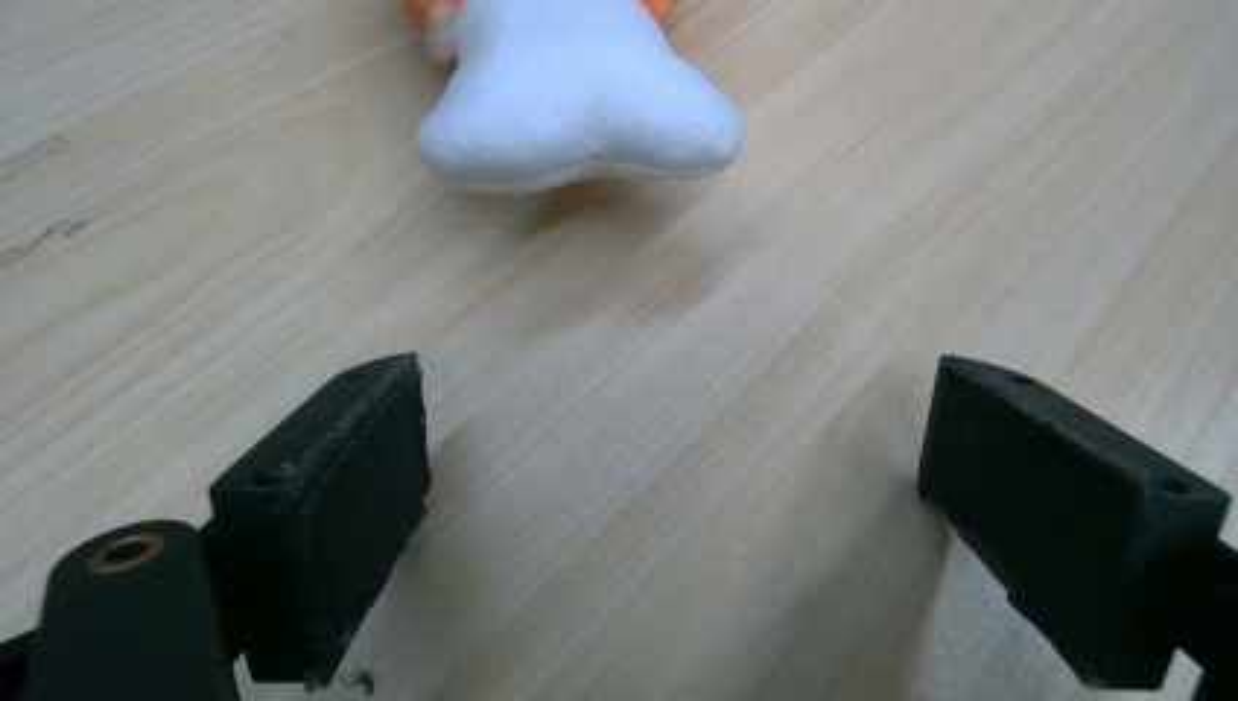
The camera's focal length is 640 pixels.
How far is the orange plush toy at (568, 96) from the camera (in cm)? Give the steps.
Physical size ≈ 4.6 cm
Endpoints: (445, 96), (722, 96)
Size in the image = 722 - 445 = 277 px
Depth = focal length * physical size / size in the image = 640 * 4.6 / 277 = 10.6 cm
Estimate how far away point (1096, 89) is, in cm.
14.9
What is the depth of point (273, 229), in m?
0.129
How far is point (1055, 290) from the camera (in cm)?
12.2
